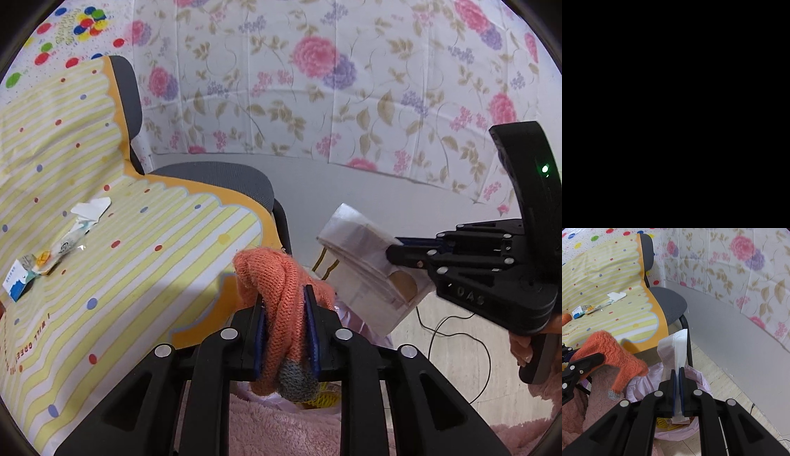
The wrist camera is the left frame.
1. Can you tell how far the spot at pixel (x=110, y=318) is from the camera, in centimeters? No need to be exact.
Around 14 cm.
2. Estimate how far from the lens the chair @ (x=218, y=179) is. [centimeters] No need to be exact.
I'd estimate 31 cm.
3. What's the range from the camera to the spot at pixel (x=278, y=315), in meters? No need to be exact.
Roughly 0.09 m.
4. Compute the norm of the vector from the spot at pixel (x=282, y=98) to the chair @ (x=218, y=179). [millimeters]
It comes to 299 mm.
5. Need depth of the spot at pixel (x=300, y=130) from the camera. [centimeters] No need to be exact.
It's 49 cm away.
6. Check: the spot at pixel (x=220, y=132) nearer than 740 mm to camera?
Yes.
